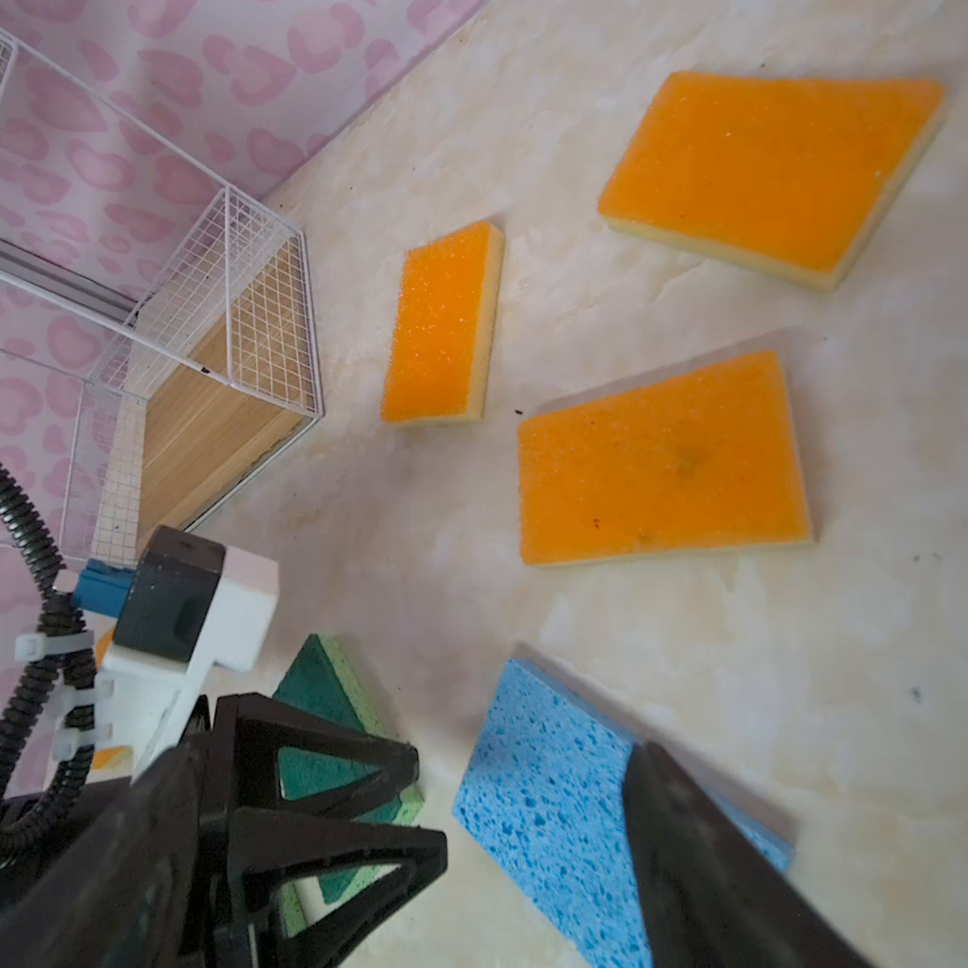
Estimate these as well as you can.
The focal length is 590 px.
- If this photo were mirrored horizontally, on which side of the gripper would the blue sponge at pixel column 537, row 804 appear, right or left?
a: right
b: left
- b
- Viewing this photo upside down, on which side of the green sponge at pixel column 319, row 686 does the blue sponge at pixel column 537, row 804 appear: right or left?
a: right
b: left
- b
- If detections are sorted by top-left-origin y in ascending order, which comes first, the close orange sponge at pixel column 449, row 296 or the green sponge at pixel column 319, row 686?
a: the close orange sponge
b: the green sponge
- a
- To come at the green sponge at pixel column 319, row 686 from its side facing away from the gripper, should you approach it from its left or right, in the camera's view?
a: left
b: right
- a
